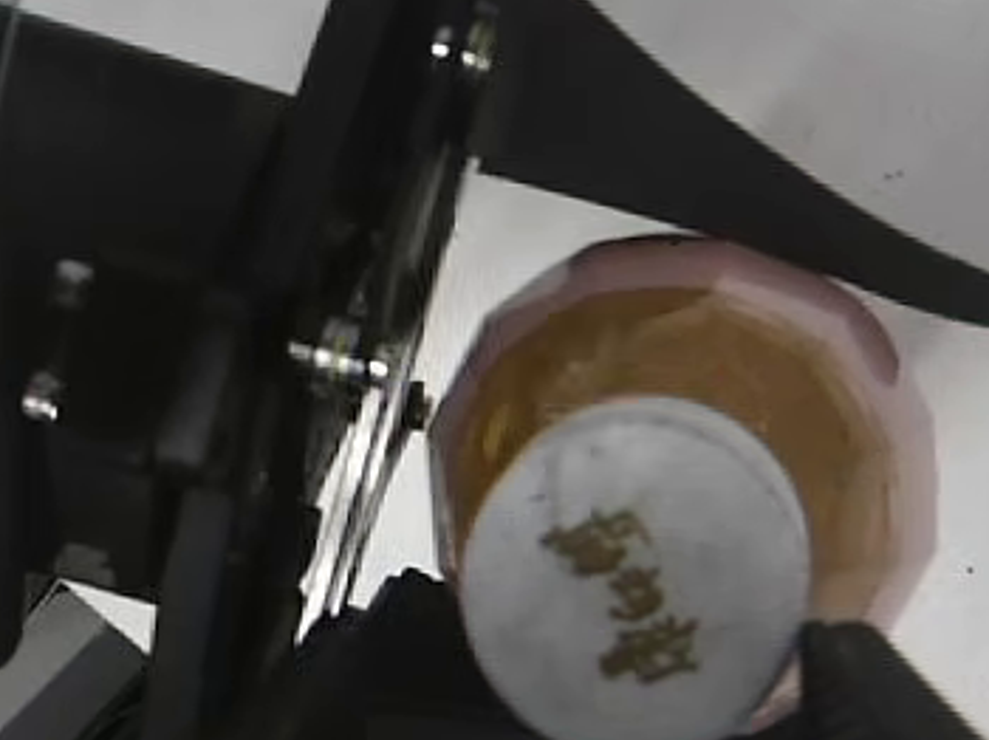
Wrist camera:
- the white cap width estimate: 2.6 cm
